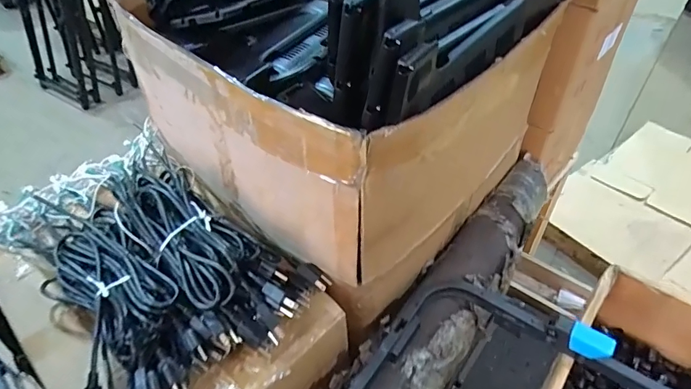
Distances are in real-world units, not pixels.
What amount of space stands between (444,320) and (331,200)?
28.4cm

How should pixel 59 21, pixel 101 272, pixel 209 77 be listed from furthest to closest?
1. pixel 59 21
2. pixel 101 272
3. pixel 209 77

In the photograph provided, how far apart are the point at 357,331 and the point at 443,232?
0.226 metres

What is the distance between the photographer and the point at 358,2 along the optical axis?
389 millimetres

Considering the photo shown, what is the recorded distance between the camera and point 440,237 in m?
0.773

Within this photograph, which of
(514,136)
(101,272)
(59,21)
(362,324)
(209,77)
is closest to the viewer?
(209,77)

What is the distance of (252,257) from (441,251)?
35.8 cm

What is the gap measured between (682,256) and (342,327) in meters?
1.599

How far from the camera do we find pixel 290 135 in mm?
526

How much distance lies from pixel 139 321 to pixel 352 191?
1.073 feet

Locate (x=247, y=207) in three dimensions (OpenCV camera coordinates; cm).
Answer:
(-15.5, 2.1, 70.8)

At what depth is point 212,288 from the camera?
589mm

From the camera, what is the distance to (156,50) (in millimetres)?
645

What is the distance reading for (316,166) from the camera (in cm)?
52.8

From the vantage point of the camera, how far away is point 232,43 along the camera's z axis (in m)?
0.690

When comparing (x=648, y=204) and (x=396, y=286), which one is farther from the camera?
(x=648, y=204)

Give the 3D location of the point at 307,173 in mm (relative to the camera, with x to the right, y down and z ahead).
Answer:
(-46, -25, 543)

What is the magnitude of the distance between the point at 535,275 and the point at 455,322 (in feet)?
1.355

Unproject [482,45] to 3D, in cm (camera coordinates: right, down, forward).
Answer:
(16.7, -18.0, 52.8)

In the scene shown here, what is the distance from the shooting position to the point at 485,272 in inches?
29.46

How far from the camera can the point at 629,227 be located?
1.714 meters

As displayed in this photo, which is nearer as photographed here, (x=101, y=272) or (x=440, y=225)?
(x=101, y=272)

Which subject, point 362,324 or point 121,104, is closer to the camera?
point 362,324
